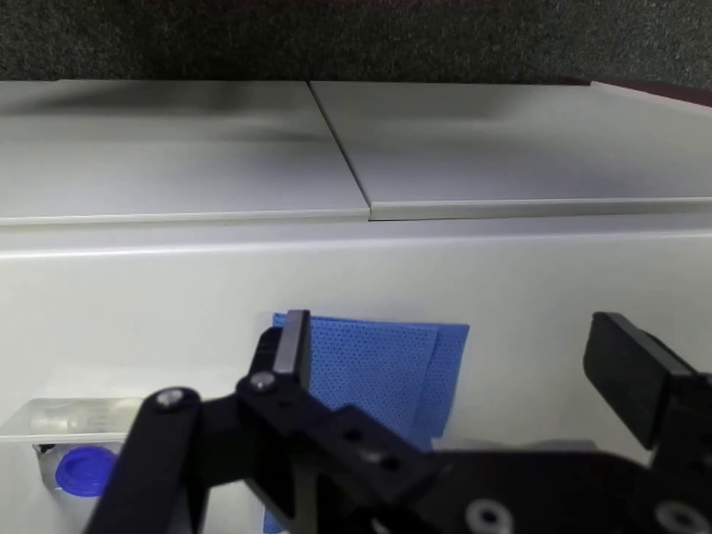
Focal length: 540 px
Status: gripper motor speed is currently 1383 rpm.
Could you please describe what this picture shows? The picture shows a black robotic gripper over a white surface holding a folded blue cloth and a clear container near a blue round lid, with white panels and a dark speckled floor beyond.
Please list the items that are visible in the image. Folded cloth, clear container, round lid, white surface, white panels, black gripper
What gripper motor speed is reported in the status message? The reported gripper motor speed is 1383 rpm.
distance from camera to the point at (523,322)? 37.9 centimeters
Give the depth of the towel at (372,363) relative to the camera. 35.6 centimeters
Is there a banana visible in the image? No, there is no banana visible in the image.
